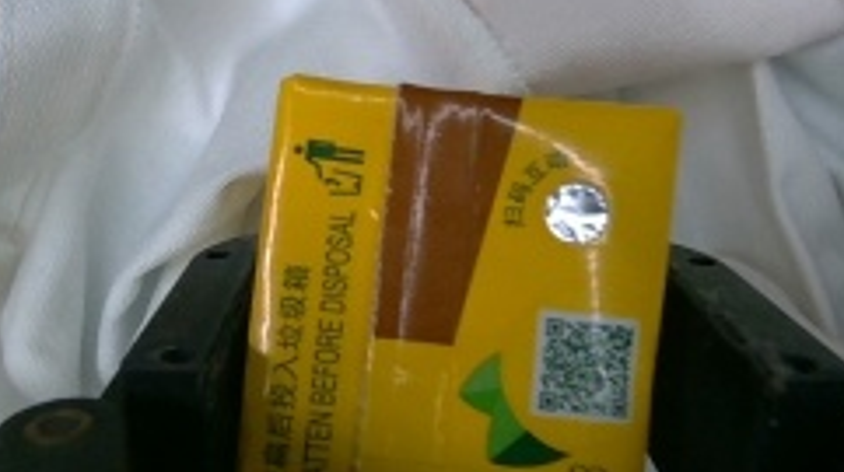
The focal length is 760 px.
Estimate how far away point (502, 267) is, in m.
0.071
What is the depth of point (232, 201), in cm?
14.4
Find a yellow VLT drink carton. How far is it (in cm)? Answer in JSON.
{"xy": [464, 260], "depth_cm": 7.1}
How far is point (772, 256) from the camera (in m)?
0.168
